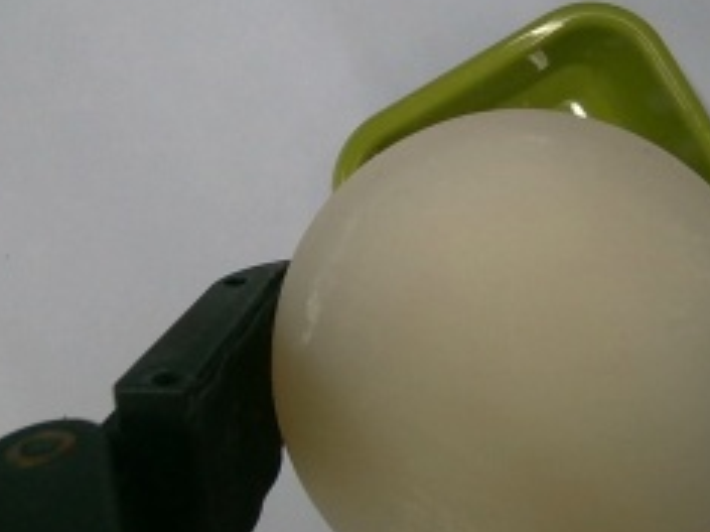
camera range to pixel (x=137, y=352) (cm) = 20.8
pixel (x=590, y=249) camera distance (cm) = 7.0
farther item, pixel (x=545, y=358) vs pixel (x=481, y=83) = pixel (x=481, y=83)
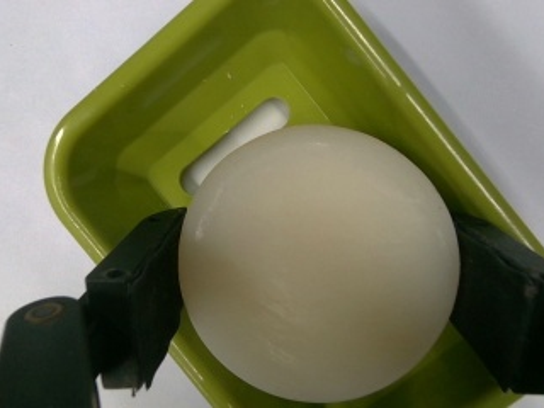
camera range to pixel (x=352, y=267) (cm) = 7.3
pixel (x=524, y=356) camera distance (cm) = 6.5
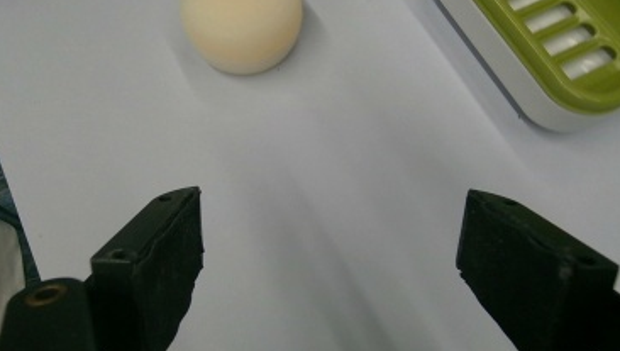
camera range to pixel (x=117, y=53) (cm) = 21.7
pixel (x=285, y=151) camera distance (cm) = 19.8
